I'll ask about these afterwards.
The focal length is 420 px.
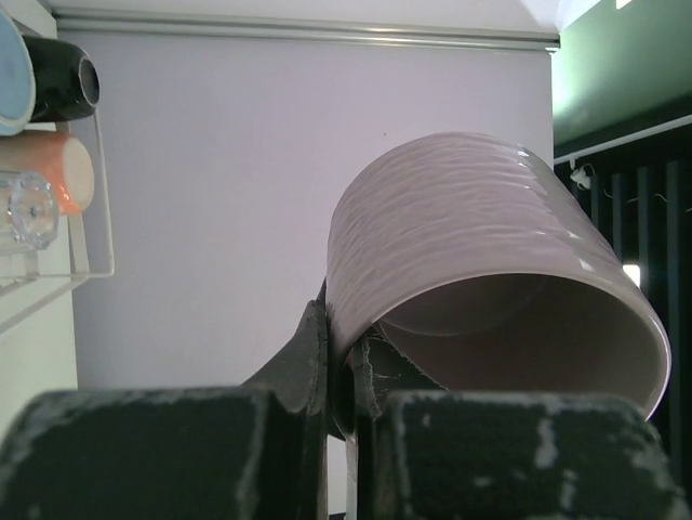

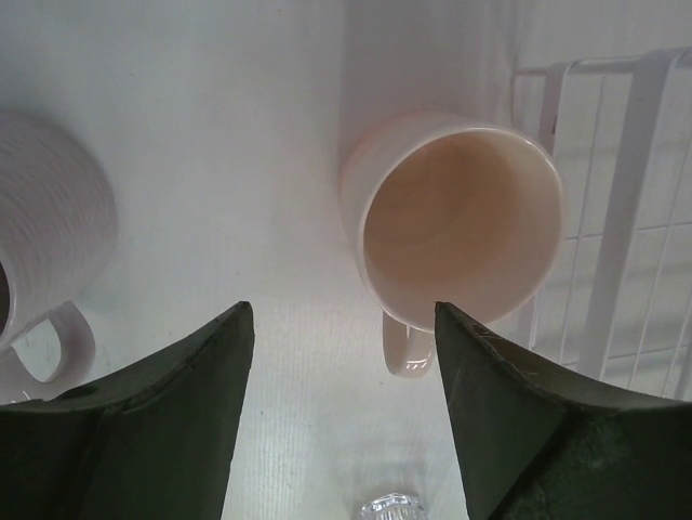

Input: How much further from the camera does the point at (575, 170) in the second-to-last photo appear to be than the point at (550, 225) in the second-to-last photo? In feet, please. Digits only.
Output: 6.8
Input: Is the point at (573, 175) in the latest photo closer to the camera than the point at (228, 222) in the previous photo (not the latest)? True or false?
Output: True.
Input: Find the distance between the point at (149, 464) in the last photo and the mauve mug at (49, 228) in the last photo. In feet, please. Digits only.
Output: 0.5
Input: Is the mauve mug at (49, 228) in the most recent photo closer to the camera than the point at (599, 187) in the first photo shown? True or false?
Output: True.
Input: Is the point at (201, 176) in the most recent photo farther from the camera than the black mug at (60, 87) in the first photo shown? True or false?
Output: False.
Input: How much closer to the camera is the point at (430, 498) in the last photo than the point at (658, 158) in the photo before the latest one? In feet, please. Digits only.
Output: 5.5
